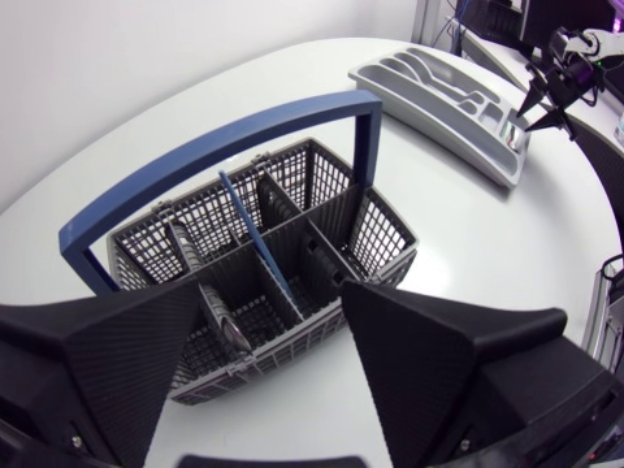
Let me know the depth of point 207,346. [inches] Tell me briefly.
From where the picture was taken, point 207,346 is about 10.8 inches away.

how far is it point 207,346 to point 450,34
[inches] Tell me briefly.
Between point 207,346 and point 450,34, the distance is 60.0 inches.

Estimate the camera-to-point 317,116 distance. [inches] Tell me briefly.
From the viewpoint of this photo, point 317,116 is 5.9 inches away.

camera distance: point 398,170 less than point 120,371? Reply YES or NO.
NO

